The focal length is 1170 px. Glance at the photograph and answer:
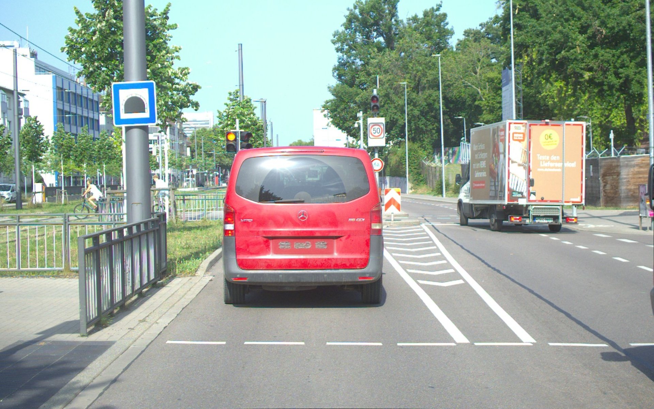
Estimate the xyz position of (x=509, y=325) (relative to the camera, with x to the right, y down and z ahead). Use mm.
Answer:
(1915, 1283, 12079)

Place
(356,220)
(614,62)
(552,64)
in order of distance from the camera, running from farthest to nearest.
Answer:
(552,64), (614,62), (356,220)

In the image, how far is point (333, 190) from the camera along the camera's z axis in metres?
12.7

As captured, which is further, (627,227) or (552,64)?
(552,64)

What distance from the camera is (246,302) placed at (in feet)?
43.8

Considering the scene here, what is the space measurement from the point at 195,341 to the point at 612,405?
171 inches

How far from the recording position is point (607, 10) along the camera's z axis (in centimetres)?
6273

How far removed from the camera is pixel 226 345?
34.9 ft

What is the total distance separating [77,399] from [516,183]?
78.4 ft

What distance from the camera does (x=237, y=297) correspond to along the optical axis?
13174mm

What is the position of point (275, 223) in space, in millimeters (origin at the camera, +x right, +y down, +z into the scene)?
(-537, 252, 12728)

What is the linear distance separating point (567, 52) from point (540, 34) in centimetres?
700

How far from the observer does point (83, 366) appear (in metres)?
9.26

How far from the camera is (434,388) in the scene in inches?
335

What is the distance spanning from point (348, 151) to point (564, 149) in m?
19.4

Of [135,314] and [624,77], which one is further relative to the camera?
[624,77]

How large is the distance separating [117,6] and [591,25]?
4223 cm

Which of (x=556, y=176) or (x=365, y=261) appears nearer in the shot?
(x=365, y=261)

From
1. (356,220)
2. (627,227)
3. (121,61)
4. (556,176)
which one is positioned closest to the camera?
(356,220)

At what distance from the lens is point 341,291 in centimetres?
1360

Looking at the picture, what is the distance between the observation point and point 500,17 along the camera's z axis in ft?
227

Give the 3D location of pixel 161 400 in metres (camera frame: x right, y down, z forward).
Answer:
(-1.13, 1.37, 8.08)

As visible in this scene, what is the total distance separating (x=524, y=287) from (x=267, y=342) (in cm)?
595
